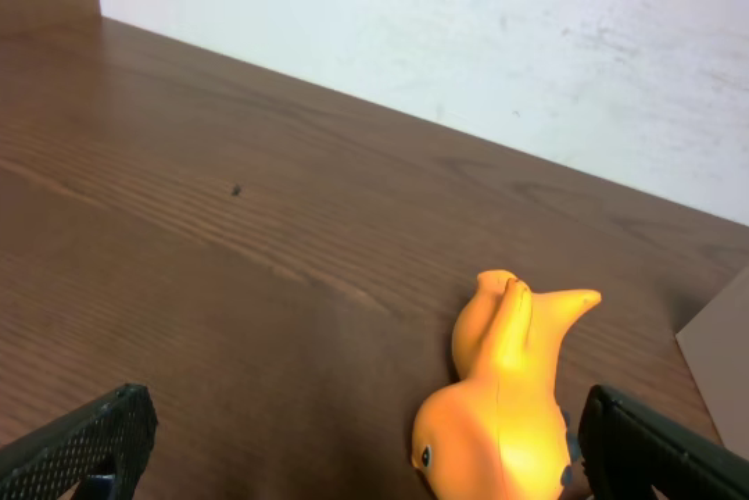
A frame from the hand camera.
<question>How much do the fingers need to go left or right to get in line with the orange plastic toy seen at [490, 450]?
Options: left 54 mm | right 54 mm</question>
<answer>right 54 mm</answer>
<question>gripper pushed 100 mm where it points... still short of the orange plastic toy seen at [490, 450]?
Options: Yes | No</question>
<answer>No</answer>
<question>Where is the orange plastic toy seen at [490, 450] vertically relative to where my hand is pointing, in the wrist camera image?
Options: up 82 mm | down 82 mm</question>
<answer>down 82 mm</answer>
